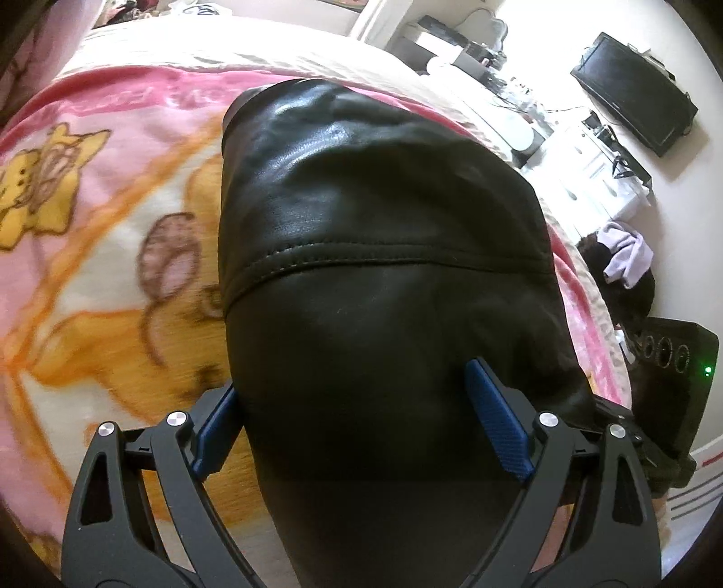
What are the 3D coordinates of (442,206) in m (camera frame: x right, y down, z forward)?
(0.041, -0.040, 0.130)

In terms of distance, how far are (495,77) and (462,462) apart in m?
2.317

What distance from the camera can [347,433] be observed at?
0.084m

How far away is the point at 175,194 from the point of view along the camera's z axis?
0.180m

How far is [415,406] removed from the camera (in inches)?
3.63

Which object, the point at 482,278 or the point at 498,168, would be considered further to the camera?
the point at 498,168

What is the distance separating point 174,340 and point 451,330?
146mm

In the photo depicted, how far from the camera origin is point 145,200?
0.165 metres

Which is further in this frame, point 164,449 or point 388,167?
point 388,167

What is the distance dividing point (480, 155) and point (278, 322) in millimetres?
152

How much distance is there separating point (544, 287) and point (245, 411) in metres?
0.171

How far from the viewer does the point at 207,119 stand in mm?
241

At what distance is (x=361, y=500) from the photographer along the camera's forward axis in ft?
0.248

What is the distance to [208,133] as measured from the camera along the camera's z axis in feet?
0.749

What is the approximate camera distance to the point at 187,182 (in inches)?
7.52

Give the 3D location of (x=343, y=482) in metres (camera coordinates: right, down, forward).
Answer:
(-0.006, 0.066, 0.078)

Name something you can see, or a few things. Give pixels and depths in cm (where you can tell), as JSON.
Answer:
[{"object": "black leather garment", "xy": [384, 281], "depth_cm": 10.5}, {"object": "wall television", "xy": [633, 91]}, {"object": "white dresser", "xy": [601, 177]}, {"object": "green light", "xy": [708, 370]}, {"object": "pink cartoon blanket", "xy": [113, 253]}]

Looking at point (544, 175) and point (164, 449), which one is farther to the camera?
point (544, 175)
